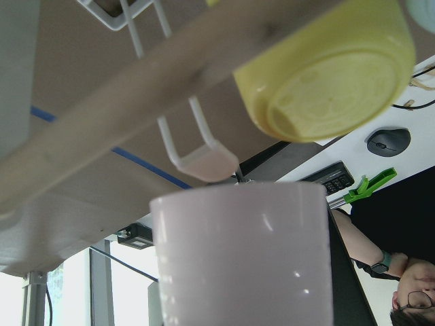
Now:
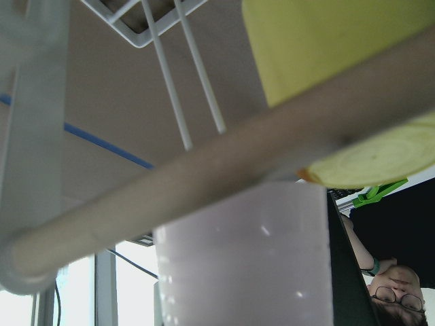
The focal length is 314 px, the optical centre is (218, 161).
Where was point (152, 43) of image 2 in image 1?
[127, 25]
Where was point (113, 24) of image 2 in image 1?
[88, 5]
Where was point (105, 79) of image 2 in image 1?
[84, 66]
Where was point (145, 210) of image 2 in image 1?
[93, 123]
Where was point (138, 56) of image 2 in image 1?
[116, 40]
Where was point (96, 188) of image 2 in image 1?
[82, 183]
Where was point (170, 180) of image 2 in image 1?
[114, 90]
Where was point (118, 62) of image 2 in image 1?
[96, 48]
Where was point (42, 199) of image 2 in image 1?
[6, 147]
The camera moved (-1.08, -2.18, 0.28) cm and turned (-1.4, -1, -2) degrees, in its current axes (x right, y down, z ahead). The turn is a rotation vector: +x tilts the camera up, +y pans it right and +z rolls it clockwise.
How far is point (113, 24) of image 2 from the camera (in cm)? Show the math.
Match in image 1: (88, 5)
Lens distortion: small
Corrected for the turn = (88, 5) rotated by (1.4, 1, 2) degrees = (98, -8)
Shift in y = -8 - 24 = -32 px
Pixels from centre = -8 - 161 = -169 px
Depth = (focal length * move down - pixels from centre * move ahead) / shift = (314 * (-2.18) - (-169) * 0.28) / (-32) = (-684.52 - (-47.32)) / (-32) = -637.2 / (-32) = 19.9 cm
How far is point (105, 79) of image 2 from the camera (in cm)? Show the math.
Match in image 1: (84, 66)
Lens distortion: small
Corrected for the turn = (84, 66) rotated by (1.4, 1, 2) degrees = (93, 54)
Shift in y = 54 - 79 = -25 px
Pixels from centre = 54 - 161 = -107 px
Depth = (focal length * move down - pixels from centre * move ahead) / shift = (314 * (-2.18) - (-107) * 0.28) / (-25) = (-684.52 - (-29.96)) / (-25) = -654.56 / (-25) = 26.2 cm
